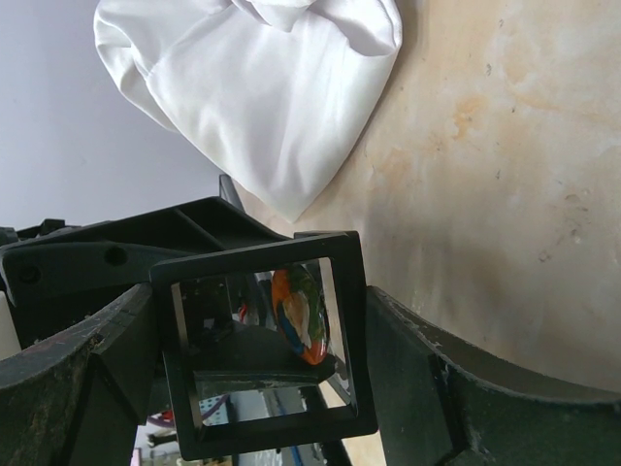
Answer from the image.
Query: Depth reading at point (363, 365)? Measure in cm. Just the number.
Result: 14.6
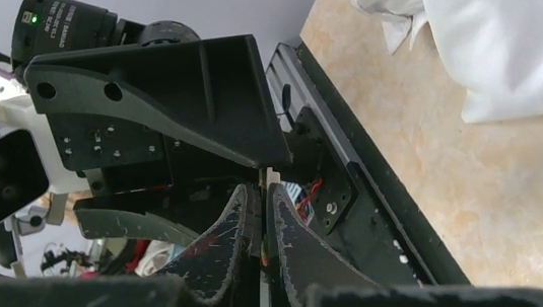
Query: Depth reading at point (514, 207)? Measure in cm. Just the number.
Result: 31.6
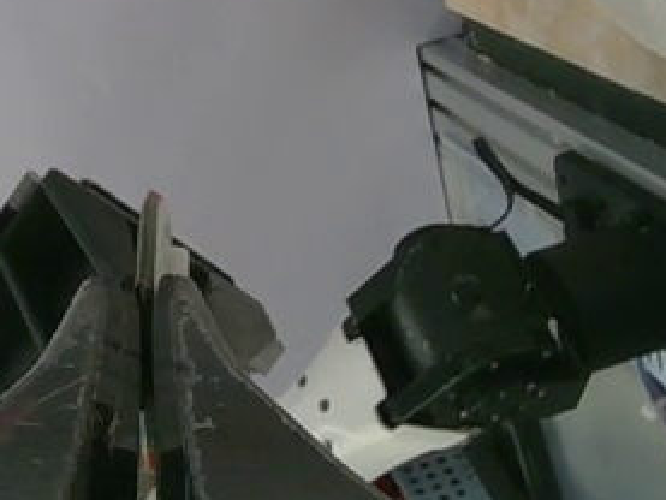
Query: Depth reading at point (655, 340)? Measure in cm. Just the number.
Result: 50.5
